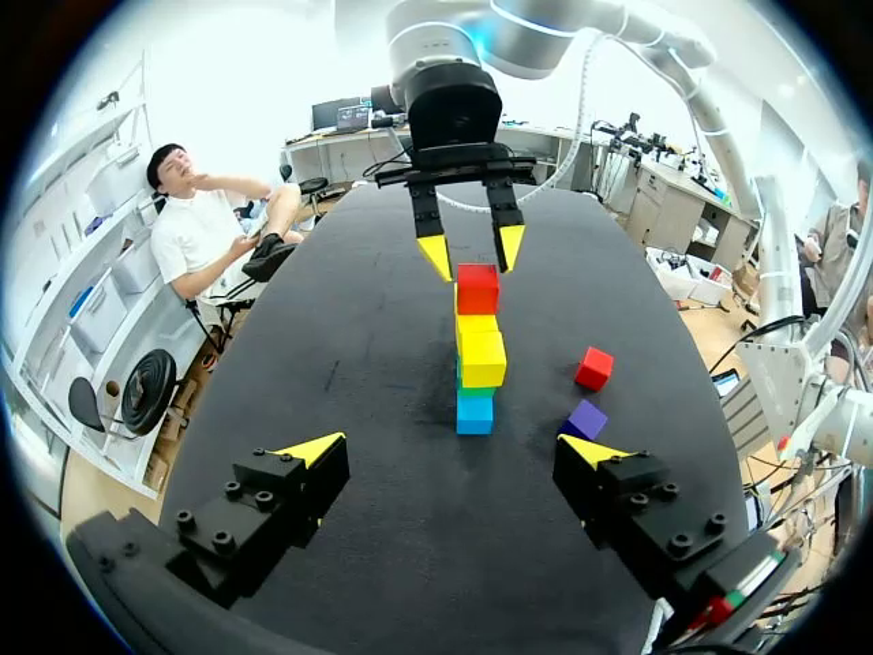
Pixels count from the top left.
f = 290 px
Between the centred yellow cube at (483, 354) and the blue cube at (474, 408), the lens is nearest to the centred yellow cube.
The breadth of the centred yellow cube at (483, 354) is about 0.03 m.
The purple cube at (587, 422) has a depth from the camera of 0.22 m.
The real-world width of the blue cube at (474, 408) is close to 0.03 m.
